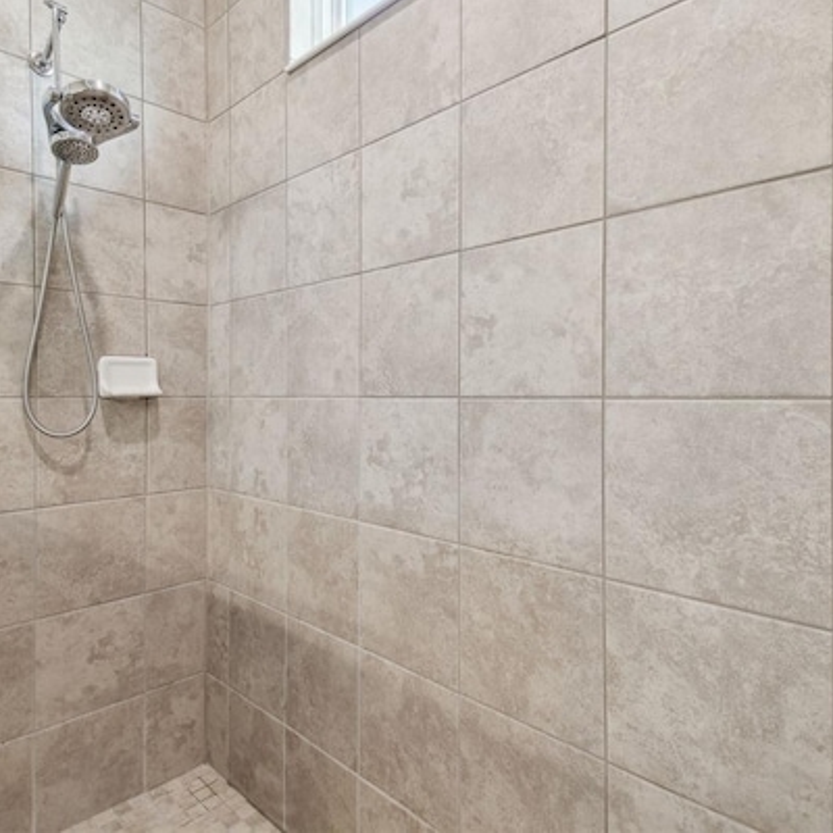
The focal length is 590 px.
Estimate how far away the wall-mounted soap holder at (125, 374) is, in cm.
163.8
